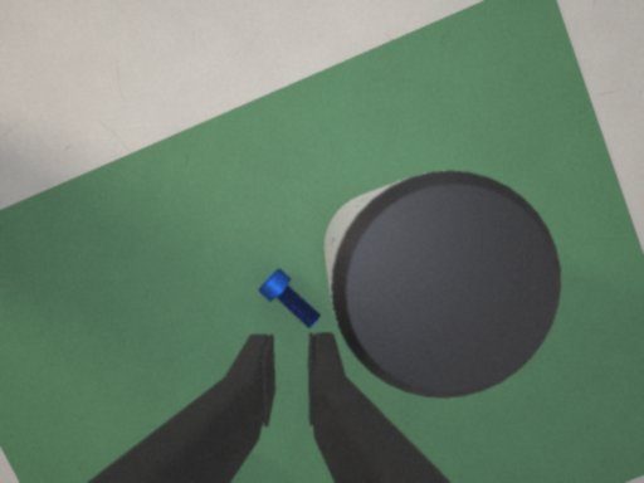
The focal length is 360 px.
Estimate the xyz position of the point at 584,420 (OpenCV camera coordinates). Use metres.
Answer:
(0.169, 0.116, 0.230)

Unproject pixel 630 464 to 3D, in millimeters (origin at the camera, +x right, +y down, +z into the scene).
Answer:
(202, 146, 233)

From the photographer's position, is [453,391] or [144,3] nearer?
[453,391]

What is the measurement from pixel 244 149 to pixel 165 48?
2.94 inches

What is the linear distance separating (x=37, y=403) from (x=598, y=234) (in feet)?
1.20

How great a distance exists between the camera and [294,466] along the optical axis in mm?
231

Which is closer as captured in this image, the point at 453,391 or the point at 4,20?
the point at 453,391

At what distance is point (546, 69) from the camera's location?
0.21 m

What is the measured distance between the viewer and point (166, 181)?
0.704 ft

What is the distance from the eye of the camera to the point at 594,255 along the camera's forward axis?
0.726 feet

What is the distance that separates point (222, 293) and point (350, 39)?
0.562 ft

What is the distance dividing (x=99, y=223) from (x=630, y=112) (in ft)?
1.08

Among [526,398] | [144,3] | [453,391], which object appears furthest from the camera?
[526,398]

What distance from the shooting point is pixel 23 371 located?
0.734 ft

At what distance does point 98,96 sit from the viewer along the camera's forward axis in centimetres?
21.2

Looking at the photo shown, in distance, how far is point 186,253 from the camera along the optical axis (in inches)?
8.60

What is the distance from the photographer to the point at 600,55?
214 millimetres

